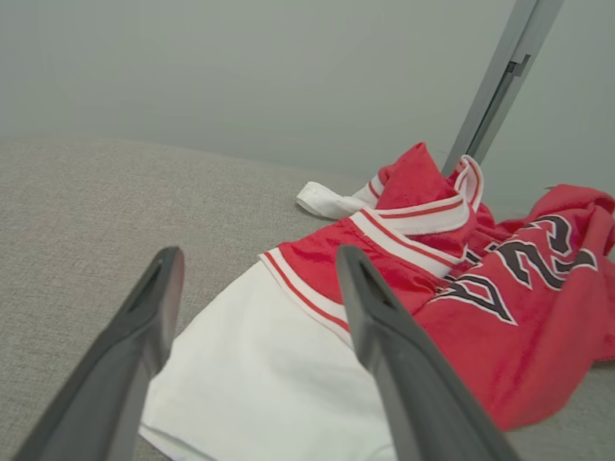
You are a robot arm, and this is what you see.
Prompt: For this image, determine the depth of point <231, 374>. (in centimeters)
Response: Point <231, 374> sits about 19.6 centimeters away.

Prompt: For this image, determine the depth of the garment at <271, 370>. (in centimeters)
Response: The garment at <271, 370> sits about 20.3 centimeters away.

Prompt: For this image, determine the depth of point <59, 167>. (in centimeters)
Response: Point <59, 167> sits about 33.4 centimeters away.

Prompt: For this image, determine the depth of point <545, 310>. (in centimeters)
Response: Point <545, 310> sits about 25.4 centimeters away.

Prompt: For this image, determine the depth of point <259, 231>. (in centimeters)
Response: Point <259, 231> sits about 30.3 centimeters away.

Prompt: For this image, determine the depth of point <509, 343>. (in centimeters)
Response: Point <509, 343> sits about 23.0 centimeters away.

